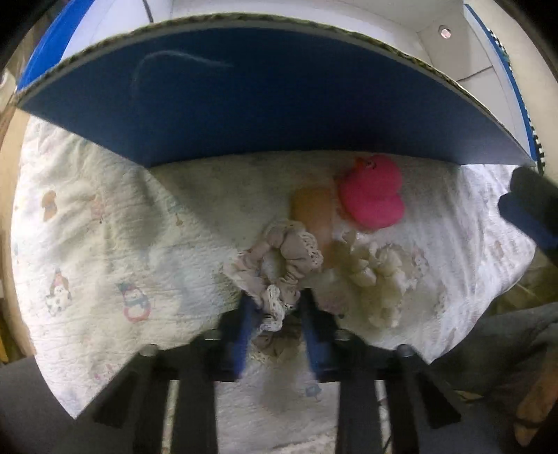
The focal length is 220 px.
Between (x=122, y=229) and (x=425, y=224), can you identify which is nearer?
(x=122, y=229)

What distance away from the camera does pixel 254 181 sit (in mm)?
130

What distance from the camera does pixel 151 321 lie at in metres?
0.11

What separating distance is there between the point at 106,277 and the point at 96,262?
0.01 meters

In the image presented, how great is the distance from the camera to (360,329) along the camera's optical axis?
4.98 inches

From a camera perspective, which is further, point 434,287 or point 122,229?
point 434,287

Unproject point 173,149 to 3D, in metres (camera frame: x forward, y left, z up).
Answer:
(0.102, 0.057, 0.048)

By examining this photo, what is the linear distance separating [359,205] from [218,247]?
0.292 ft

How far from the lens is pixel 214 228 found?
12.1 cm

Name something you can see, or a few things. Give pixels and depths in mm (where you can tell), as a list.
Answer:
- cream scrunchie (376,279): 104 mm
- printed quilt (104,244): 105 mm
- beige lace-trimmed scrunchie (279,269)
- blue box (243,104)

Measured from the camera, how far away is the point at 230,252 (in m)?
0.12

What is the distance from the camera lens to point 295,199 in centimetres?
13.1

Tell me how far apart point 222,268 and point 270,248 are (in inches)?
1.15

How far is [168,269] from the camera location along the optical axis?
0.368 feet

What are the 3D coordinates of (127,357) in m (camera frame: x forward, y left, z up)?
(0.095, 0.094, -0.076)

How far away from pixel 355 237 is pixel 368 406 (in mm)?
81

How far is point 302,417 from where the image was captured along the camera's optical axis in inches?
4.35

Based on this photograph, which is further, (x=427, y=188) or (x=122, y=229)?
(x=427, y=188)
